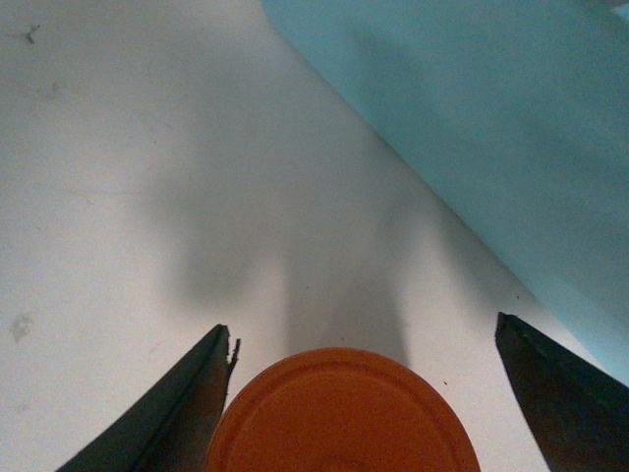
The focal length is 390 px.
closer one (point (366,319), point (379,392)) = point (379,392)
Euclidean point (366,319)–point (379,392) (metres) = 0.079
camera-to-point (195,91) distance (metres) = 0.178
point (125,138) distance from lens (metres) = 0.173
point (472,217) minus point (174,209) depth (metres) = -0.025
